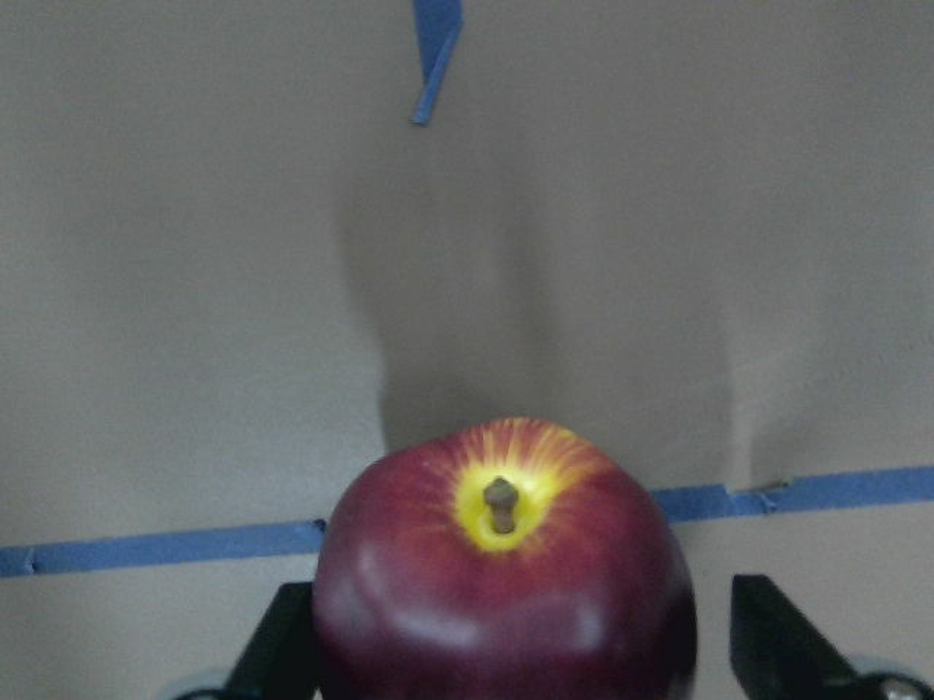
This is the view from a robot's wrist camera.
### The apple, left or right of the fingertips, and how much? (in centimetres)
0.6 centimetres left

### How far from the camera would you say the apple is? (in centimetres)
12.3 centimetres

